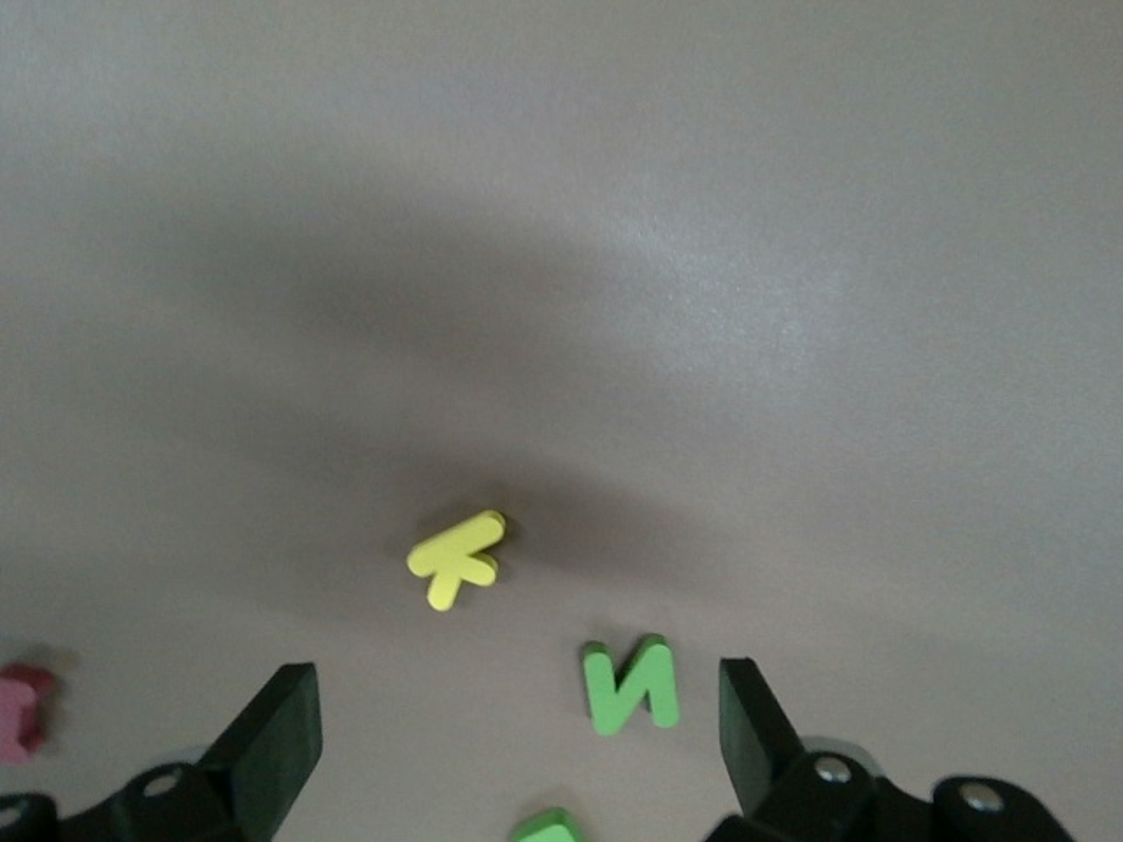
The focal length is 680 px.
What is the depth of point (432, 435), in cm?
21.7
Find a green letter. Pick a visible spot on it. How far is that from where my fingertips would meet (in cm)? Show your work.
Where the fingertips would meet: at (520, 671), depth ~ 16.4 cm
Green letter: at (650, 674), depth ~ 22.6 cm
Forward = object depth - fingertip depth = 22.6 - 16.4 = 6.2 cm
Right of the fingertips ~ 3.9 cm
Down from the fingertips ~ 2.4 cm
Total distance = sqrt(forward**2 + right**2 + down**2) = sqrt(6.2**2 + 3.9**2 + 2.4**2) = 7.7 cm
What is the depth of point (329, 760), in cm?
24.0
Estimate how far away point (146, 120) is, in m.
0.197
